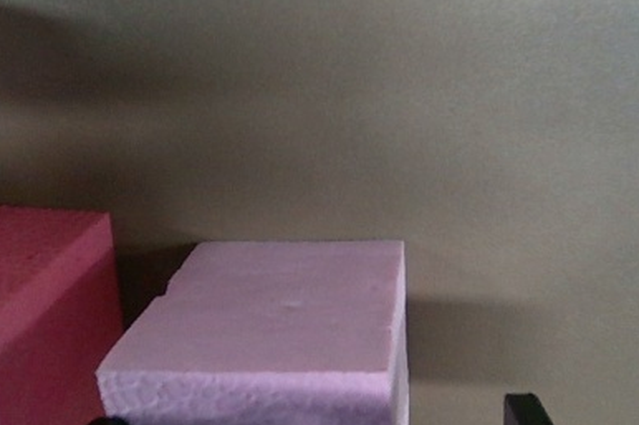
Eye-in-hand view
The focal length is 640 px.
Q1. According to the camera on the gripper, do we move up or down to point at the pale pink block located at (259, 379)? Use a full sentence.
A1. To be aimed dead at the pale pink block located at (259, 379), I should move in my camera view up.

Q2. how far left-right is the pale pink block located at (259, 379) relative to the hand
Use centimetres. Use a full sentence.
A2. The lateral move that lines the hand up with the pale pink block located at (259, 379) is 0.9 cm left.

